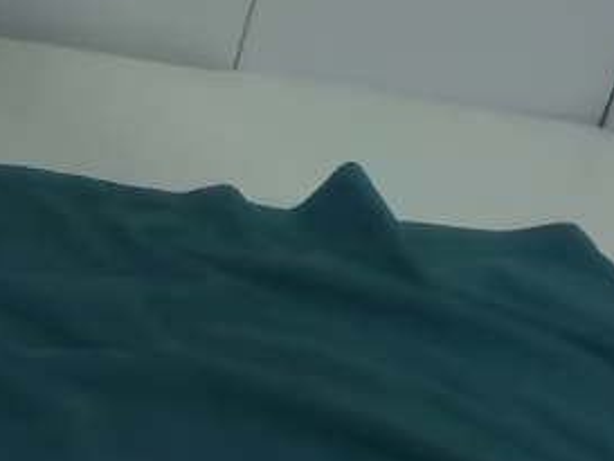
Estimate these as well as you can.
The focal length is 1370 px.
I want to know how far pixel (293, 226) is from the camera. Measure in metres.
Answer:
Approximately 0.679 metres.
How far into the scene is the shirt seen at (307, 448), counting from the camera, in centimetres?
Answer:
Close to 46.2 centimetres.
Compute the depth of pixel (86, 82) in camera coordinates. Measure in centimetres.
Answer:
Estimated at 87.8 centimetres.
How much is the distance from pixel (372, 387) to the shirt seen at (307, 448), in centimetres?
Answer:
It comes to 7.0 centimetres.
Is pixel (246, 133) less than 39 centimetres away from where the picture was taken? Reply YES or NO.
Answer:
NO.
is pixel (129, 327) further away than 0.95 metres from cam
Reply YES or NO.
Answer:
NO.
